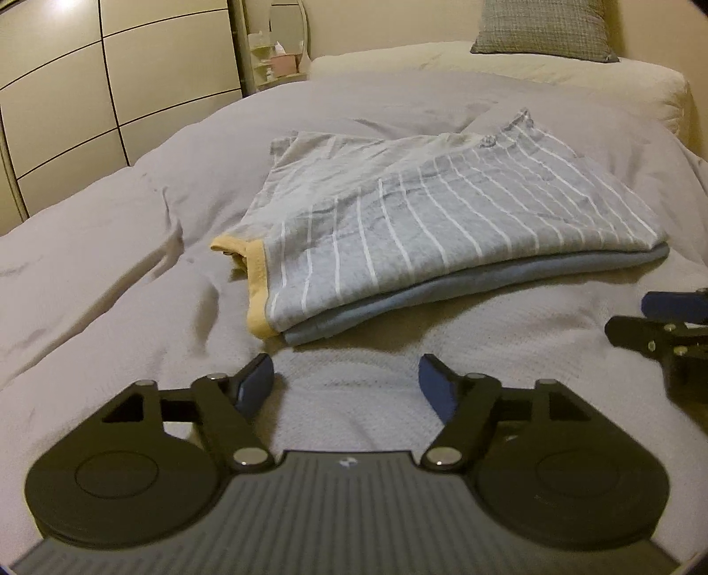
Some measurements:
the cream pillow located at x=508, y=66 or the yellow cuff located at x=256, y=288 in front ... the yellow cuff
straight-line distance the spot at pixel x=267, y=427 to the spot at pixel x=76, y=302 ... 28.6 cm
camera range to the spot at pixel x=76, y=302 ... 25.1 cm
